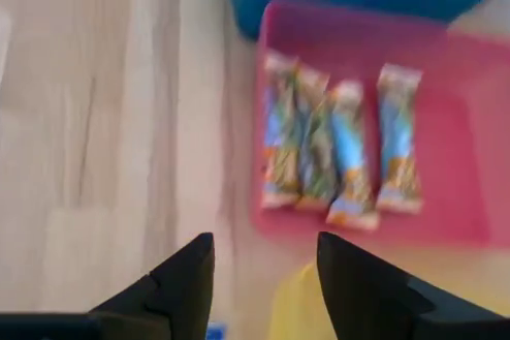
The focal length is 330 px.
Along the gripper's pointing direction, how far is the fingertip plane from the red tray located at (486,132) in centimeters? A rough figure will do. Tell me briefly.
Answer:
I'd say 21 cm.
Lateral shift needed to align the end effector with the red tray in centimeters? A rough figure will do. Tell me briefly.
Answer:
Estimate: 23 cm to the right.
